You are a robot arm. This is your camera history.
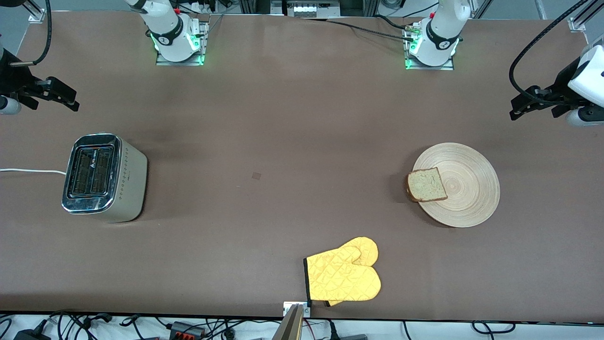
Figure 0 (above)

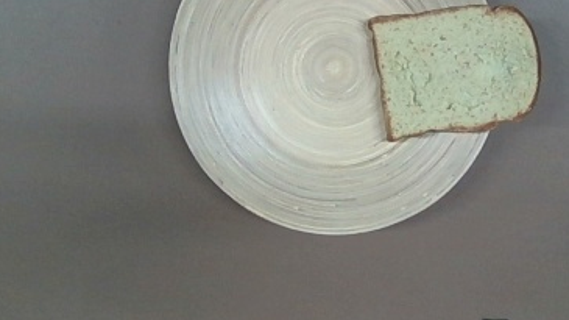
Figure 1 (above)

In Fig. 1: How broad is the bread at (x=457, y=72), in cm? 14cm.
